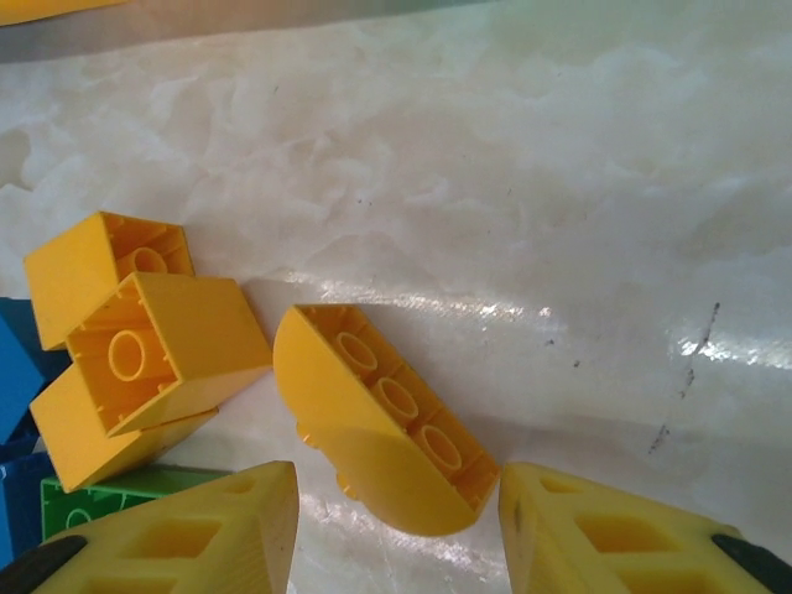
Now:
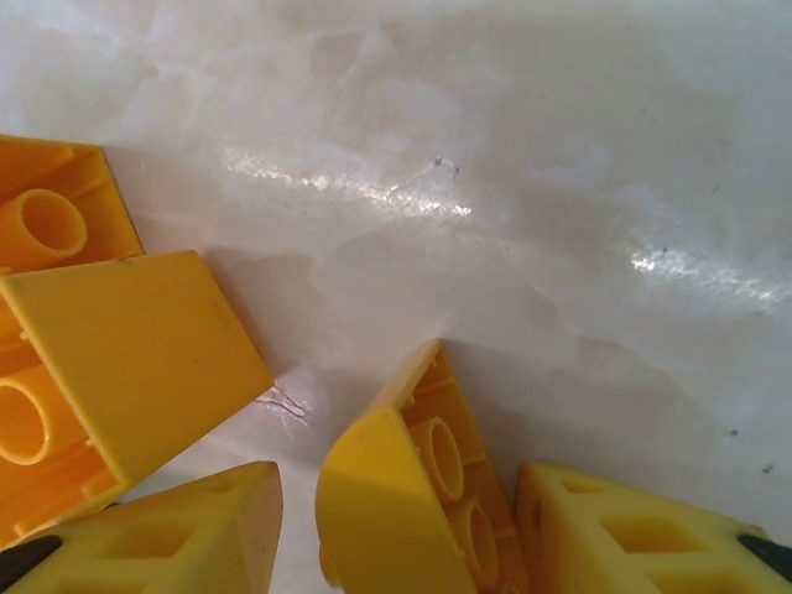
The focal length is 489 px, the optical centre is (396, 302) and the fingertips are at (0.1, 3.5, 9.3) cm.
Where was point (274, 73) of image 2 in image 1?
[269, 165]
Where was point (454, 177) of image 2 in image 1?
[369, 208]
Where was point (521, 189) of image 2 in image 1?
[406, 209]
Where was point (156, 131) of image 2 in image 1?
[207, 208]
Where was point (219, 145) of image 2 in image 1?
[240, 210]
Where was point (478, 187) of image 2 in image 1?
[382, 212]
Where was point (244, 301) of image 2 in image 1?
[256, 304]
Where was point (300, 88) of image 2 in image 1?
[283, 172]
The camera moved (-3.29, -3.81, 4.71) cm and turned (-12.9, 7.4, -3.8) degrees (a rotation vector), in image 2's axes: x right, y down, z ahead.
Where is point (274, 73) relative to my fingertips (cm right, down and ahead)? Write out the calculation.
Same point in image 1: (269, 165)
Lens distortion: small
Without the rotation = (269, 165) rotated by (12.9, -7.4, 3.8) degrees = (197, 14)
Parallax in x = 197 - 274 = -77 px
Pixels from centre = 197 - 396 = -199 px
Depth = (focal length * move right - pixels from centre * move ahead) / parallax = (489 * (-3.29) - (-199) * 4.71) / (-77) = (-1608.81 - (-937.29)) / (-77) = -671.52 / (-77) = 8.7 cm
Right of the camera = (x - centre x) * depth / focal length = (274 - 396) * 8.7 / 489 = -2.2 cm
Down from the camera = (y - centre y) * depth / focal length = (73 - 302) * 8.7 / 489 = -4.1 cm
From the fingertips = (right, down, depth) - fingertips = (-2.2, -4.1, 8.7) - (0.1, 3.5, 9.3) = (-2.3, -7.6, -0.6) cm
Is that point where the fingertips would close? no
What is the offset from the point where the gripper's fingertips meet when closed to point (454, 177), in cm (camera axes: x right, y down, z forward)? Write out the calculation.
Same point in image 1: (369, 208)
Lens distortion: small
Without the rotation = (369, 208) rotated by (12.9, -7.4, 3.8) degrees = (311, 80)
Parallax in x = 311 - 454 = -143 px
Pixels from centre = 311 - 396 = -85 px
Depth = (focal length * move right - pixels from centre * move ahead) / parallax = (489 * (-3.29) - (-85) * 4.71) / (-143) = (-1608.81 - (-400.35)) / (-143) = -1208.46 / (-143) = 8.5 cm
Right of the camera = (x - centre x) * depth / focal length = (454 - 396) * 8.5 / 489 = 1.0 cm
Down from the camera = (y - centre y) * depth / focal length = (177 - 302) * 8.5 / 489 = -2.2 cm
From the fingertips = (right, down, depth) - fingertips = (1.0, -2.2, 8.5) - (0.1, 3.5, 9.3) = (0.9, -5.7, -0.8) cm
Is that point where the fingertips would close? no
